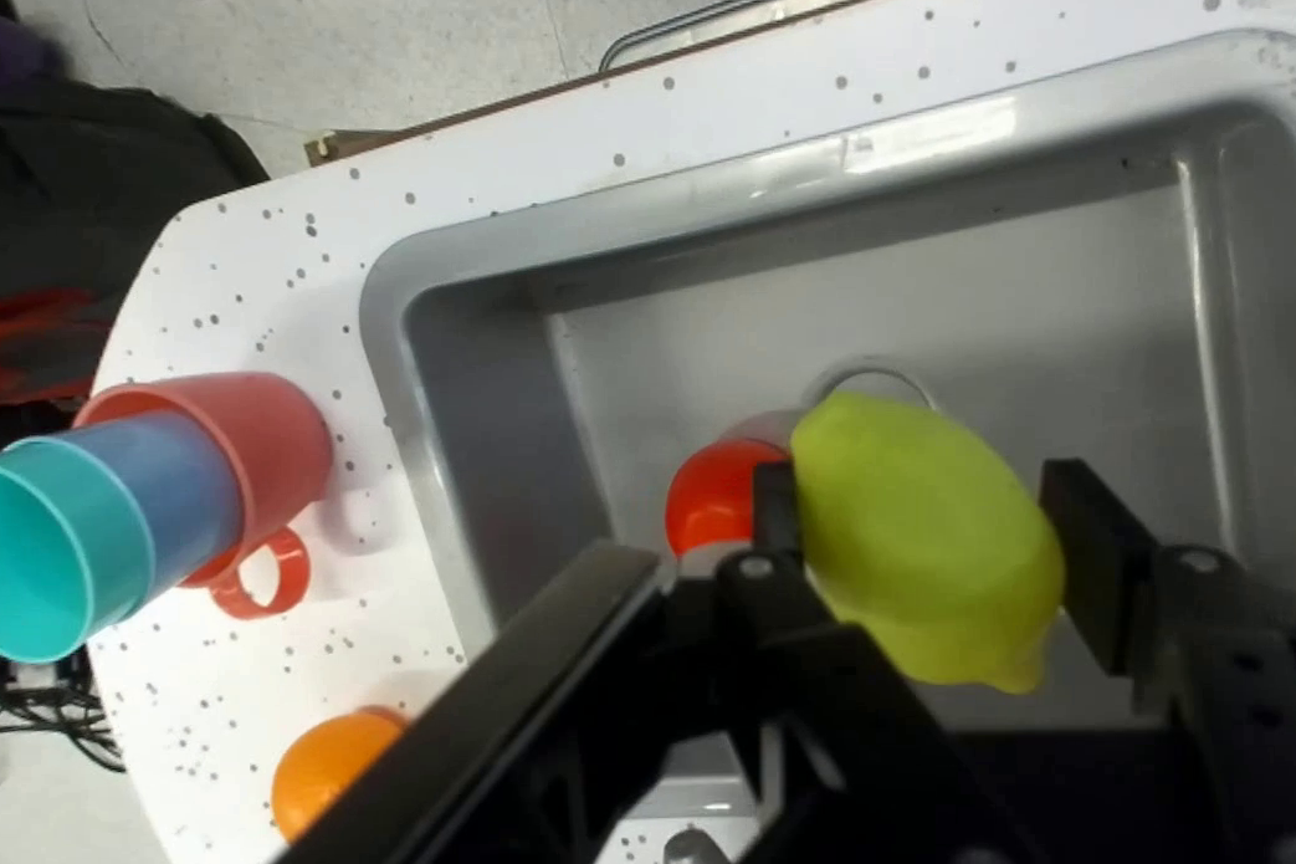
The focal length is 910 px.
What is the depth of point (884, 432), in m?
0.159
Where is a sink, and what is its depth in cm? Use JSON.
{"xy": [578, 230], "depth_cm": 23.5}
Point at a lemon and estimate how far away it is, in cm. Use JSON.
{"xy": [927, 560], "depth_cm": 14.4}
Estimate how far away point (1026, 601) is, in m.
0.143
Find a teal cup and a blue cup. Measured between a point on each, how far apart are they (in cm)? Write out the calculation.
Teal cup: pixel (57, 542), depth ≈ 21.3 cm
Blue cup: pixel (180, 485), depth ≈ 22.7 cm
Difference across the image ≈ 2.3 cm
Depth difference = 22.7 - 21.3 = 1.4 cm
Straight-line distance = sqrt(difference across the image^2 + depth difference^2) = sqrt(2.3^2 + 1.4^2) = 2.7 cm
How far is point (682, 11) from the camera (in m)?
0.754
